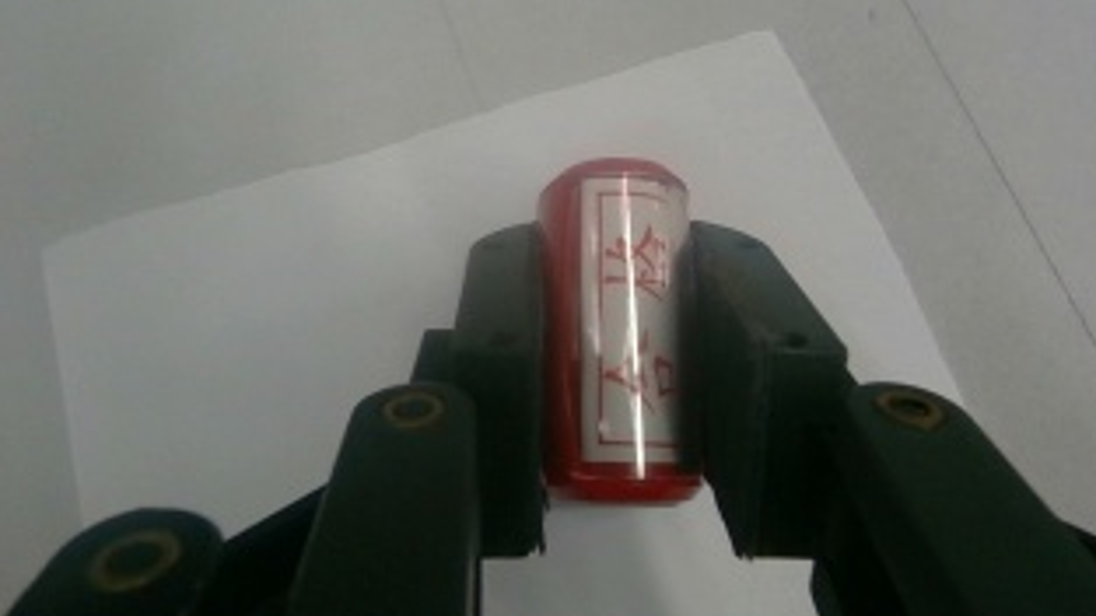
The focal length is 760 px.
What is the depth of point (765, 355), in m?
0.072
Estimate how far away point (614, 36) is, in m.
0.153
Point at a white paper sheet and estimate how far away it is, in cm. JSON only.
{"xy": [250, 299], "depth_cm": 13.4}
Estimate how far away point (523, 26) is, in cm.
15.3
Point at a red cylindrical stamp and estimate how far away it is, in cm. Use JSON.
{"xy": [614, 222], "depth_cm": 9.3}
